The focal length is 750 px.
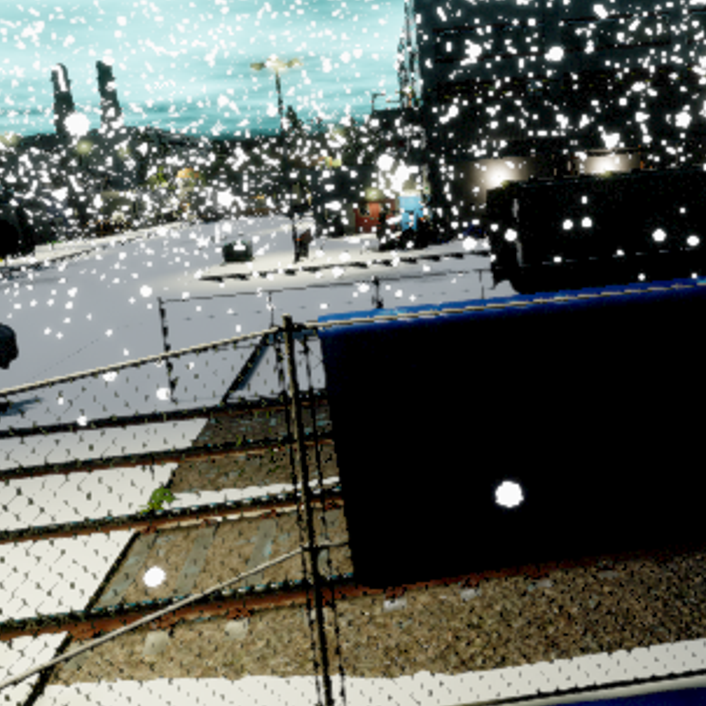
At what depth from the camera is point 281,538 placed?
9126 millimetres

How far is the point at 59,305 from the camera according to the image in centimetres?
3339

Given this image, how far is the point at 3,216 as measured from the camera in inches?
1853

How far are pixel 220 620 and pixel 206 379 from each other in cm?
933

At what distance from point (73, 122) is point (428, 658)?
5.21 metres

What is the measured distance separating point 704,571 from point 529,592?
1.68 meters

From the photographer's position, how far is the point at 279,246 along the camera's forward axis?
1935 inches

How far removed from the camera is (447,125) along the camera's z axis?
4489 centimetres

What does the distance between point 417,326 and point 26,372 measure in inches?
700

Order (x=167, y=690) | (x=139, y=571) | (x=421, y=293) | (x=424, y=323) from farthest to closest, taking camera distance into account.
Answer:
(x=421, y=293)
(x=139, y=571)
(x=167, y=690)
(x=424, y=323)

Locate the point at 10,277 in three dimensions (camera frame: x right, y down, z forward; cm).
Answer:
(-2124, -526, 4934)

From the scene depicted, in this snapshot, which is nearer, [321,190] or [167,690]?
[167,690]

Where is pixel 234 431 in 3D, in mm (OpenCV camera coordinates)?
(-1893, 1190, 13084)

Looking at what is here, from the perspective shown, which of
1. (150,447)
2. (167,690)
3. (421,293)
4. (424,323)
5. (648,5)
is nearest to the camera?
(424,323)

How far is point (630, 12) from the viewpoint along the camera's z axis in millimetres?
42928

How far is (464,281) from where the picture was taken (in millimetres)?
28004

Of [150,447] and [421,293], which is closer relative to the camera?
[150,447]

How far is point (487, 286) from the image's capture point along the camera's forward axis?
2637cm

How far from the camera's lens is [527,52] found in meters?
43.7

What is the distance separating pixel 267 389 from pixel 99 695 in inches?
364

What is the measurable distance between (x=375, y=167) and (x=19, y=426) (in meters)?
42.2

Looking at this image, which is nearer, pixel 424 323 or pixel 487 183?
pixel 424 323

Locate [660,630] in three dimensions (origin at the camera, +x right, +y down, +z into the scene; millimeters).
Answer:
(2675, 2325, 6541)
